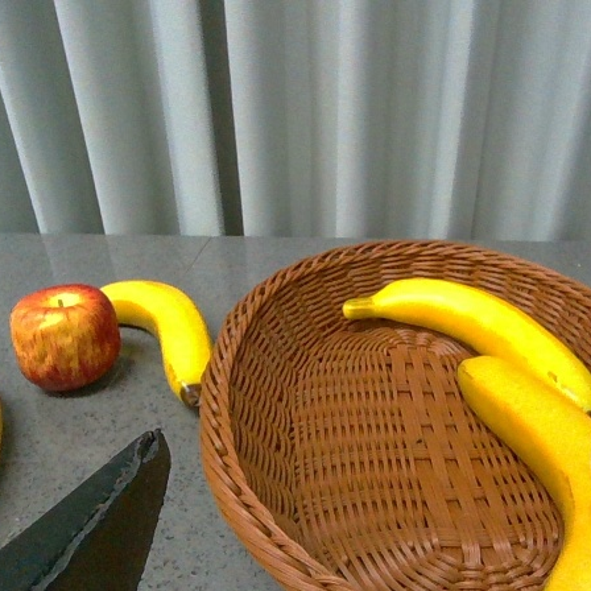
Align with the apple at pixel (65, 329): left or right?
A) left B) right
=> A
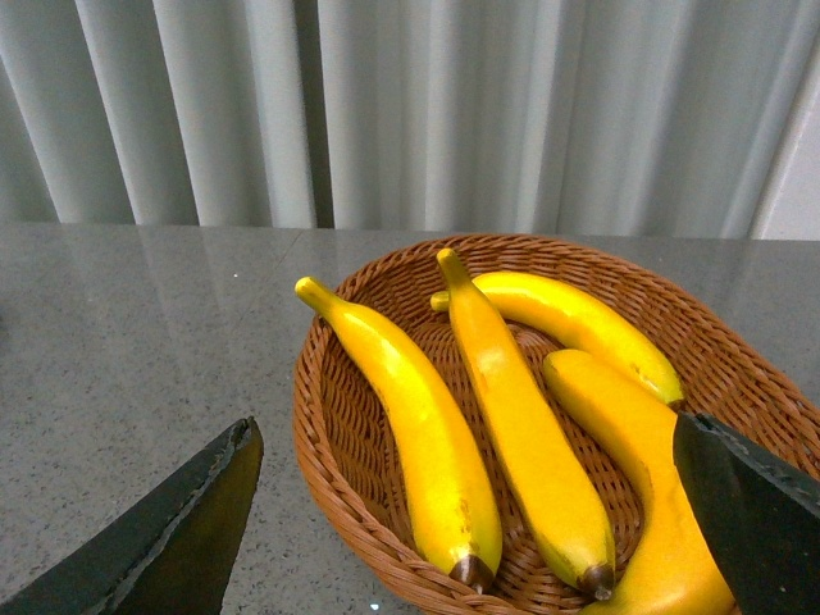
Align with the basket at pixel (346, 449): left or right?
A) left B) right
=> A
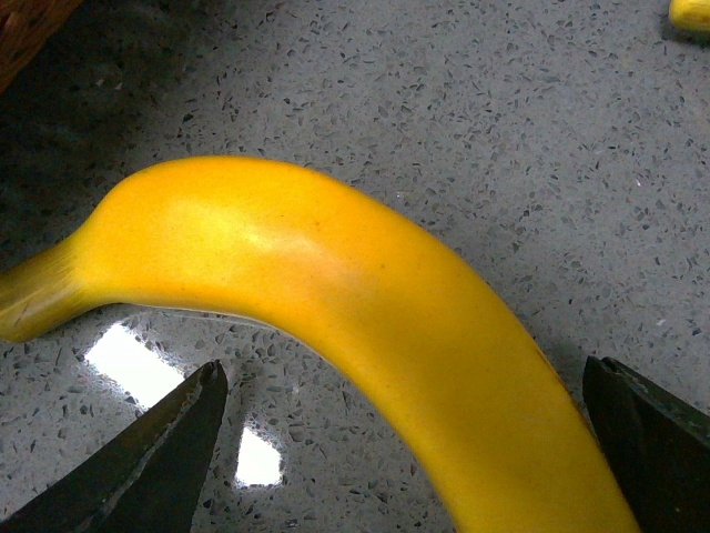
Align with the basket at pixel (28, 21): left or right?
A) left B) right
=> A
